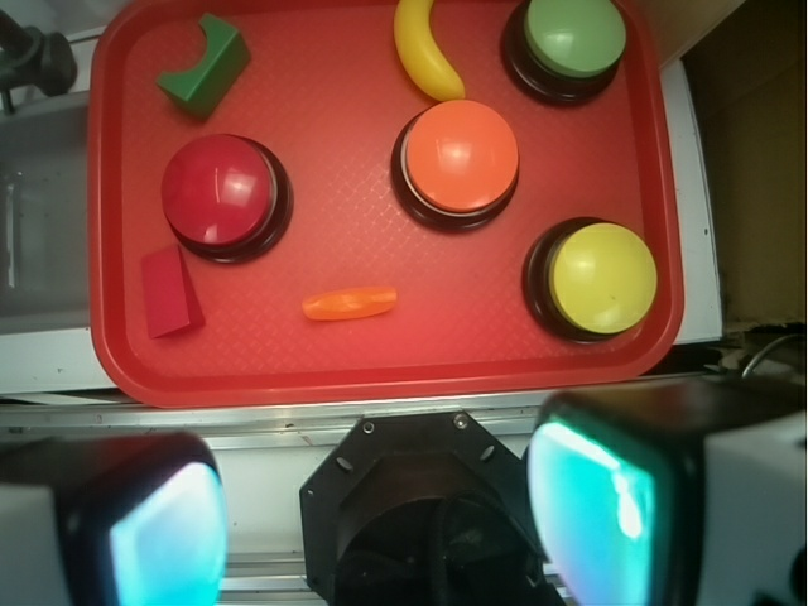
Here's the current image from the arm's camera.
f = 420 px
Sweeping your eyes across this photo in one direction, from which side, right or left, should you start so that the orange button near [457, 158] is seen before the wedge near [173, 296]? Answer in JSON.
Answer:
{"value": "right"}
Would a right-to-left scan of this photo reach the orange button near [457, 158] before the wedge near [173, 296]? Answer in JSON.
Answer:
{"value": "yes"}
